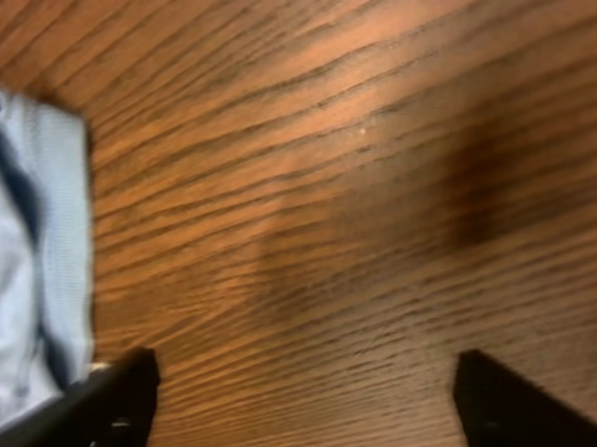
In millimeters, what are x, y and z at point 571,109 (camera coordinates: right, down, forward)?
(72, -30, 105)

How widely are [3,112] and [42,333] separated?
0.10 m

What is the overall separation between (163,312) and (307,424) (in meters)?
0.07

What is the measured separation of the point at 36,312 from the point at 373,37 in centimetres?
17.9

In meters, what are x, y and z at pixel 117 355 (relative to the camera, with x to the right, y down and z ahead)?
(-0.079, 0.058, 0.177)

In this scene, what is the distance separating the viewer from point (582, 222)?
0.367ft

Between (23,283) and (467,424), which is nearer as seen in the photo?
(467,424)

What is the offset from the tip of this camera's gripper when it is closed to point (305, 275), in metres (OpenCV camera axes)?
(0.001, -0.017, 0.046)

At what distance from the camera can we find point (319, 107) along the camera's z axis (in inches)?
4.86

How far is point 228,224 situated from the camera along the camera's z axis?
143mm

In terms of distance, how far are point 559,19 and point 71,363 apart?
222 mm

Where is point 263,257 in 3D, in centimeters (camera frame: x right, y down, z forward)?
(-1.2, 1.2, 14.3)

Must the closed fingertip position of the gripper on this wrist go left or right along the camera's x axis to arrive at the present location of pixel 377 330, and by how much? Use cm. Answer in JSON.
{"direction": "right", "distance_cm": 2.6}

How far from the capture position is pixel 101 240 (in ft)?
0.53

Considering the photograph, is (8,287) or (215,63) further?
(8,287)

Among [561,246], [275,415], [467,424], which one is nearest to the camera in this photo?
[467,424]

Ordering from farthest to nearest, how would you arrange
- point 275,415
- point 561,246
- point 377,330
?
point 275,415
point 377,330
point 561,246

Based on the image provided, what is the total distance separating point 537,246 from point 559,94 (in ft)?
0.14

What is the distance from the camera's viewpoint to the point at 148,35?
131mm

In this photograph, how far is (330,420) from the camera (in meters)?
0.16

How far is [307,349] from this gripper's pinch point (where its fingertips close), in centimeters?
5.5

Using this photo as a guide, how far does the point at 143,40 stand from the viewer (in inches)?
5.19

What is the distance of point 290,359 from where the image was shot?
6.00 inches

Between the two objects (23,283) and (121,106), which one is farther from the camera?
(23,283)

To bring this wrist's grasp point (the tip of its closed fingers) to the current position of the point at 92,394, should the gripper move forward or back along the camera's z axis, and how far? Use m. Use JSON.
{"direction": "back", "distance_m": 0.025}

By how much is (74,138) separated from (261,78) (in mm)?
77

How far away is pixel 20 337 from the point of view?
186 mm
